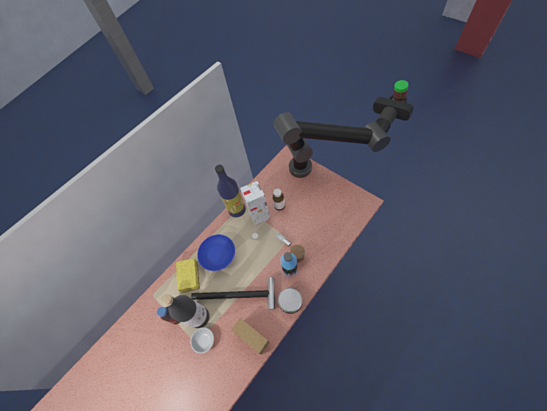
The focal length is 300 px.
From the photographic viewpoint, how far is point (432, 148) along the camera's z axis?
241.9 centimetres

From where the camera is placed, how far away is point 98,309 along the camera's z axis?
1549mm

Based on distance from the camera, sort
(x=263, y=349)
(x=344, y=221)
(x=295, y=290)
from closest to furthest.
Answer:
(x=263, y=349) → (x=295, y=290) → (x=344, y=221)

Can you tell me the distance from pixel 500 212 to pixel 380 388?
1440 mm

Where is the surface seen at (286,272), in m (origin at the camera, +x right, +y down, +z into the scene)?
(0.046, 0.241, 1.102)

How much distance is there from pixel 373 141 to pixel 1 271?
1389 millimetres

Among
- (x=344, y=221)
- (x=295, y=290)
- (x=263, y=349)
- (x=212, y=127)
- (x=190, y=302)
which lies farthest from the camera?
(x=212, y=127)

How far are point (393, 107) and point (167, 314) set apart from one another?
1.12 m

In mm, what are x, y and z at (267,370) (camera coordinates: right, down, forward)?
(-34, 963, 1784)

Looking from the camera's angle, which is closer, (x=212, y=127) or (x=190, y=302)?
(x=190, y=302)

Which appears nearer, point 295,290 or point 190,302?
point 190,302

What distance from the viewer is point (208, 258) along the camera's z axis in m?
1.20

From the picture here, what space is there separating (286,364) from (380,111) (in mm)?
1464

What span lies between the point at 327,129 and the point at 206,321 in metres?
0.81

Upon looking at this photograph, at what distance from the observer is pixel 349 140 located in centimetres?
114.0

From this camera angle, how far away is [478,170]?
2286mm

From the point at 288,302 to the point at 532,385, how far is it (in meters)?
1.57

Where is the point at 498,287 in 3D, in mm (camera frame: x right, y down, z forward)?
(1384, 504, 1878)

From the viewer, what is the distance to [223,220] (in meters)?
1.28

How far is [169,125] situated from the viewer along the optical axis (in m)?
1.28

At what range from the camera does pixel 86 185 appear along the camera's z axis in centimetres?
112.5

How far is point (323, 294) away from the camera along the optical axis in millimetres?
1961

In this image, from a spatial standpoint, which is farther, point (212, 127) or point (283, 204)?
point (212, 127)
